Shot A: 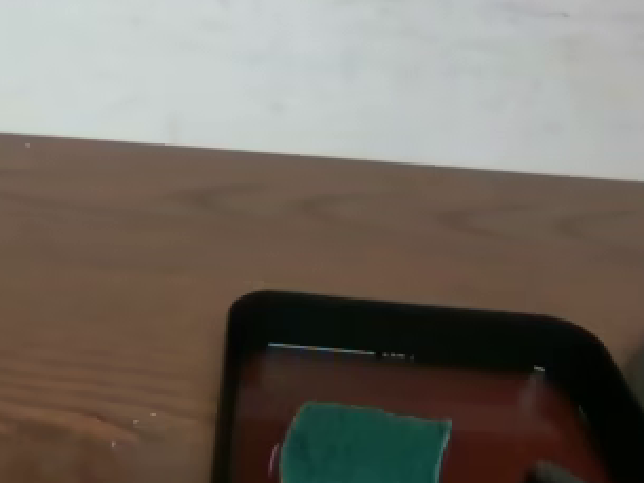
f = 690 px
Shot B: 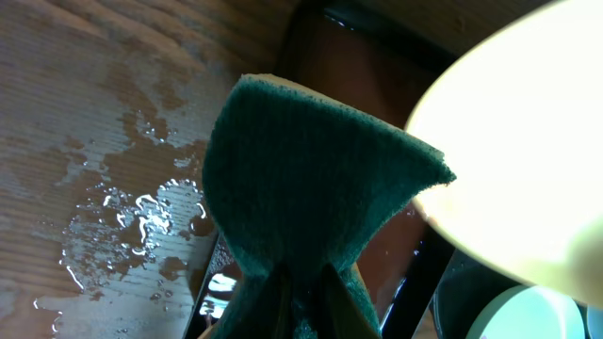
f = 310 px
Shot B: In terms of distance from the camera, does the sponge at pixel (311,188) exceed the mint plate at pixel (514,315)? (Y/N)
N
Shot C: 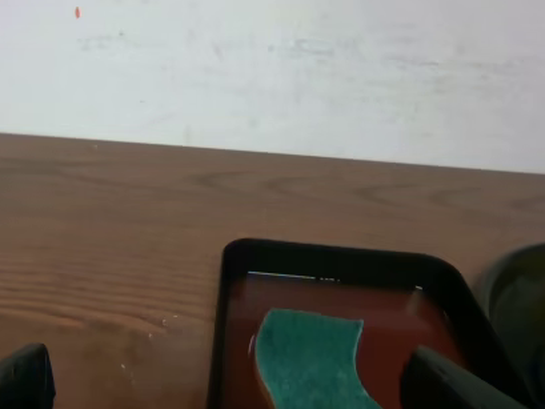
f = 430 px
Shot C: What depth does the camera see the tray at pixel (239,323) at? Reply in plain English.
The estimated depth of the tray at pixel (239,323) from the camera is 32.2 cm.
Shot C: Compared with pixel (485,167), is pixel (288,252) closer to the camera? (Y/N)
Y
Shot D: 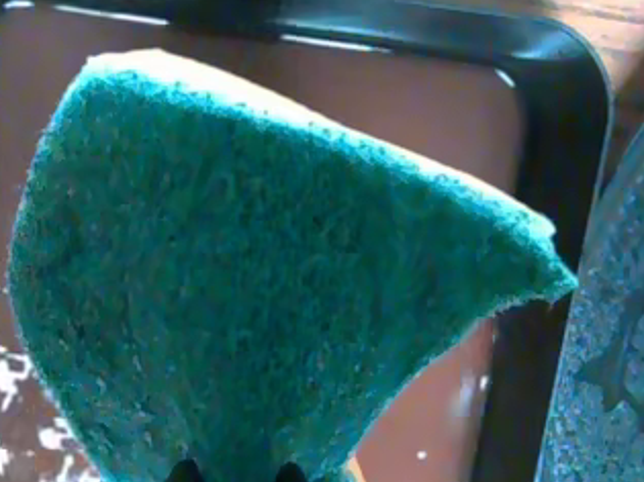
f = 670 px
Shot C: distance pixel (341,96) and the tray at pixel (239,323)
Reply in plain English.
Pixel (341,96) and the tray at pixel (239,323) are 36.7 cm apart.
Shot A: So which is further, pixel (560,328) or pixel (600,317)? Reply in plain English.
Between pixel (560,328) and pixel (600,317), the object deeper in the scene is pixel (600,317).
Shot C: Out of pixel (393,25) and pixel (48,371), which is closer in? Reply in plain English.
Comparing pixel (393,25) with pixel (48,371), the nearer to the camera is pixel (48,371).
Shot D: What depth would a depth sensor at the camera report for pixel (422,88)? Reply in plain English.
Looking through the camera, pixel (422,88) is about 21.4 cm away.
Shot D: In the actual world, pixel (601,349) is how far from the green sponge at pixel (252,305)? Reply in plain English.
A straight line from pixel (601,349) to the green sponge at pixel (252,305) would be 18.6 cm long.
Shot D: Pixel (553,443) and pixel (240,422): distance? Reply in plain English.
From pixel (553,443) to pixel (240,422) it is 18.2 cm.
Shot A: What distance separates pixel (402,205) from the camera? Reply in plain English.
The image puts pixel (402,205) at a depth of 55.4 cm.
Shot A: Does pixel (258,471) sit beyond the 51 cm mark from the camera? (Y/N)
N
